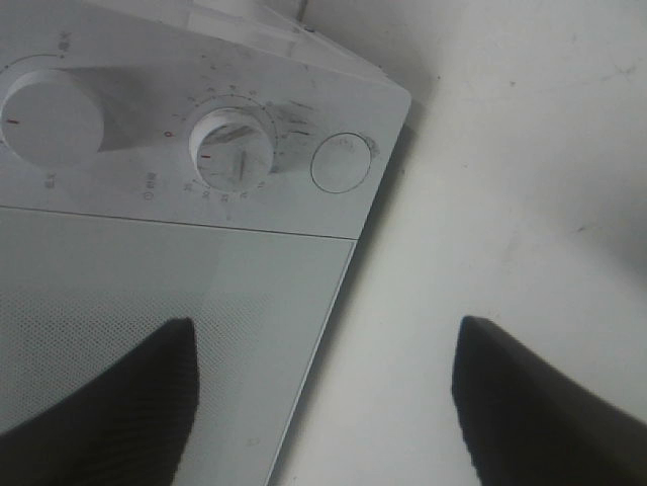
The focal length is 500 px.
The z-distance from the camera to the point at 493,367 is 9.8 cm.
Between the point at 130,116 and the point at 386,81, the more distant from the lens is the point at 386,81.
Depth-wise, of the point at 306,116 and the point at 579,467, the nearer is the point at 579,467.
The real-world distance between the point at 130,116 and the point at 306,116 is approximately 8.2 cm.
